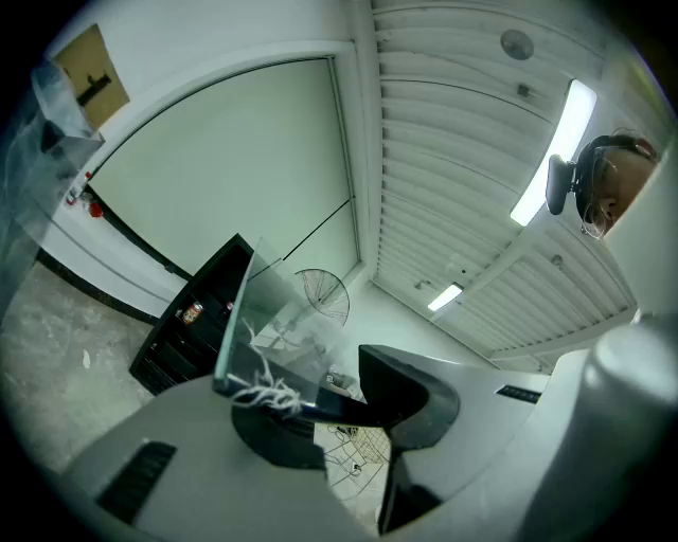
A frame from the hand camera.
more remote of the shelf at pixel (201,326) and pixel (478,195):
Pixel (478,195)
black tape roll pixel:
Can't see any black tape roll
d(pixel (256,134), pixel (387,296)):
4.0 m
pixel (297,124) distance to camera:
1.1 m
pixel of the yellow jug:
Not visible
